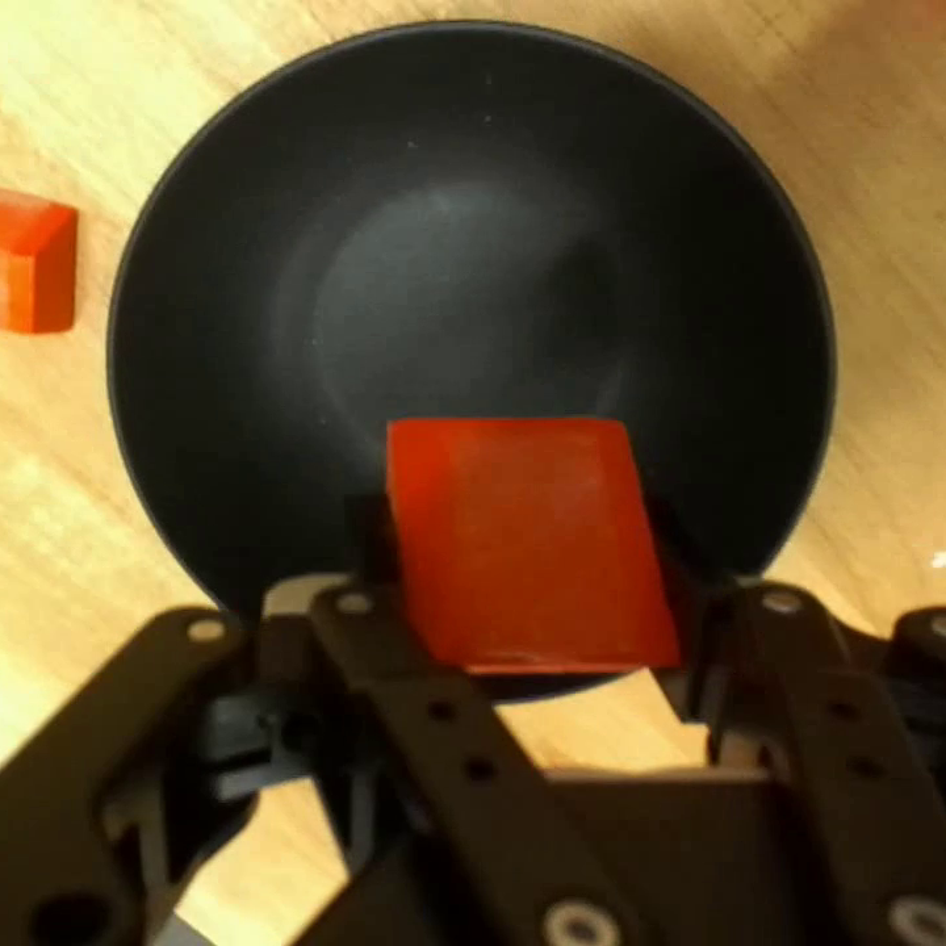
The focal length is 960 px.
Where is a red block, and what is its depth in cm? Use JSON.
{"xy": [534, 589], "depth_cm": 14.3}
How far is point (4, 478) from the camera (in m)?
0.34
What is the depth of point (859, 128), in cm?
24.6
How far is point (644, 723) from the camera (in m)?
0.34
